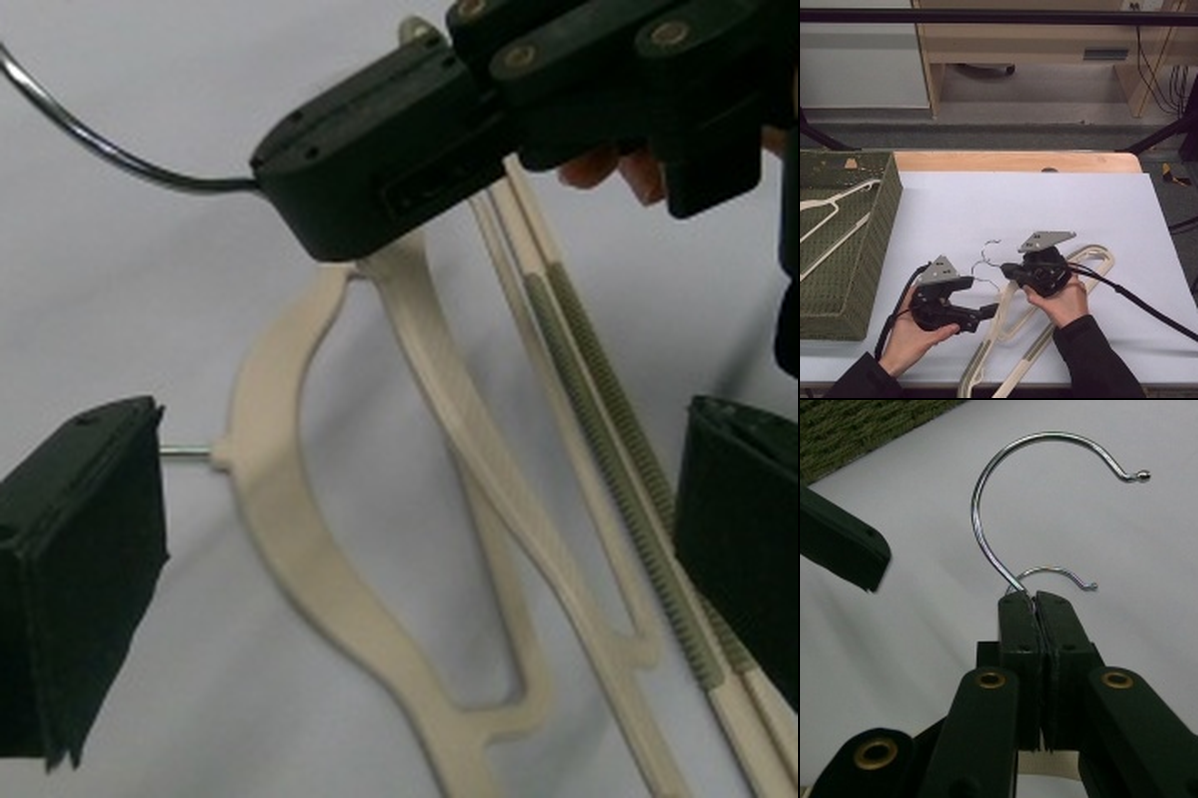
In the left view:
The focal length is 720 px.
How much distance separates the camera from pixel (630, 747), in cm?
17.4 centimetres
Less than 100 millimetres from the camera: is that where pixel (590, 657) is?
no
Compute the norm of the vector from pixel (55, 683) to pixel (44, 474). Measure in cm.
2.1 centimetres
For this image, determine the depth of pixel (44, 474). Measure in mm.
75 millimetres
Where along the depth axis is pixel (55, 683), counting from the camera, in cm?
6.7 centimetres
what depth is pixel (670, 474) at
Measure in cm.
23.4 centimetres
